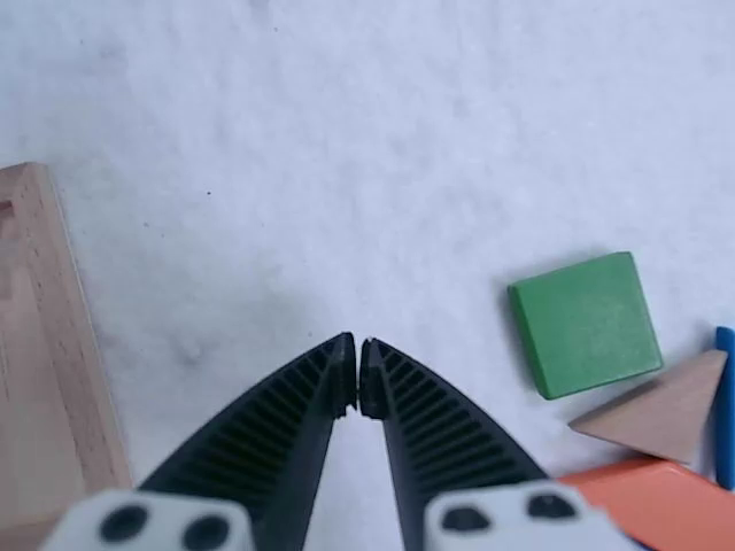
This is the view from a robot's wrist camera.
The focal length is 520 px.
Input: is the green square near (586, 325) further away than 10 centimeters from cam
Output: Yes
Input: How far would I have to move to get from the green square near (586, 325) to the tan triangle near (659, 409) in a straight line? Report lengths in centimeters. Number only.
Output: 3.5
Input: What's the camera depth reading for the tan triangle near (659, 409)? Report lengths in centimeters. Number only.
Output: 16.1
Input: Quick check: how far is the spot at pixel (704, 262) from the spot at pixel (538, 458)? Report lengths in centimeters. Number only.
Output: 8.2
